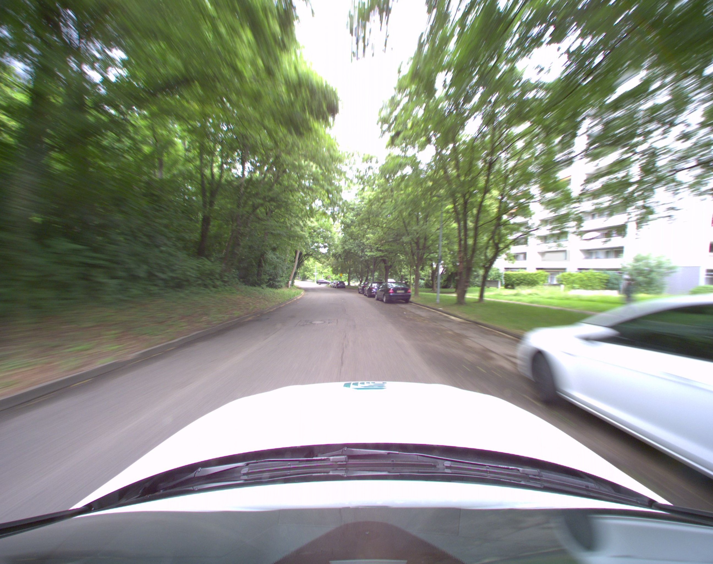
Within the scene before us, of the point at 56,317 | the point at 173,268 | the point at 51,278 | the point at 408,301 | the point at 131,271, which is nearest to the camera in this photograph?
the point at 56,317

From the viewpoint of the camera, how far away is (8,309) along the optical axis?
4.79 metres

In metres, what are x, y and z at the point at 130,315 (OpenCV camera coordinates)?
(-6.15, 0.92, 7.09)

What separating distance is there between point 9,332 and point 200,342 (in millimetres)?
3006

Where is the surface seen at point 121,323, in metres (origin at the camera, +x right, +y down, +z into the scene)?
(-5.81, 1.04, 6.47)

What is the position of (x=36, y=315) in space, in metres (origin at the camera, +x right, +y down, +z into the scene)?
(-6.41, 0.69, 5.27)

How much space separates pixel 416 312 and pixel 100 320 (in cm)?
1064

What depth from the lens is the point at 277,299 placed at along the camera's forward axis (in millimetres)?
19443

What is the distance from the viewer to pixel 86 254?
7023 mm

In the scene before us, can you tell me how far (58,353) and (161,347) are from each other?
156cm

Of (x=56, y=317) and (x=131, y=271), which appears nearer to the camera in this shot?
(x=56, y=317)

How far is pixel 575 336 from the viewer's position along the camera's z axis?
2.84m

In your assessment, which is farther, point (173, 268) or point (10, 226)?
point (173, 268)

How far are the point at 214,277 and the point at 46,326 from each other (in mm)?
8642

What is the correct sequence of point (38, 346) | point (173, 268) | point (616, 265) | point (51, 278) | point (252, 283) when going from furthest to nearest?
point (616, 265)
point (252, 283)
point (173, 268)
point (51, 278)
point (38, 346)

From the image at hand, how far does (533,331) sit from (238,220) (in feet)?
49.1

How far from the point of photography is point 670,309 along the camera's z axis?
216 centimetres

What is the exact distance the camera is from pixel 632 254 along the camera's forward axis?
3142 cm

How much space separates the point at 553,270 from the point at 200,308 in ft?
149

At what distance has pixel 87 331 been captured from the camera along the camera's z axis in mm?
5609

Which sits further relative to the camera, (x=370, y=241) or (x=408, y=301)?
(x=370, y=241)

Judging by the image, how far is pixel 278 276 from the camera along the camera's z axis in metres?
30.1

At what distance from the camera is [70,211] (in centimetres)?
845
